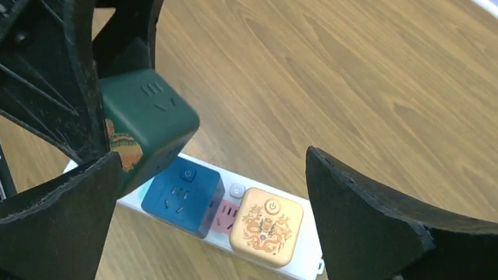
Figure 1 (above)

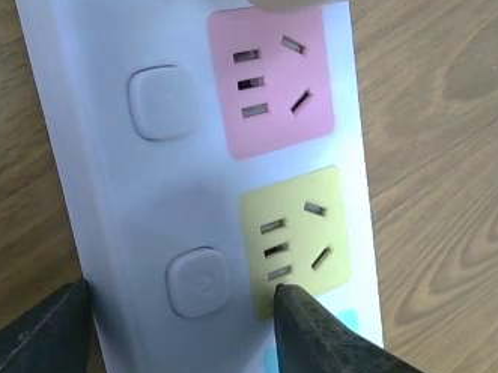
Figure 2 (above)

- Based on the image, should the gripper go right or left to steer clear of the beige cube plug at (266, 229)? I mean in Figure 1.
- Left
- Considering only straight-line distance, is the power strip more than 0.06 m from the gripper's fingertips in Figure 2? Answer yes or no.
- No
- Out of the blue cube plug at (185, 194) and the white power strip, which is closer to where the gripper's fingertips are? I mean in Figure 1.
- The blue cube plug
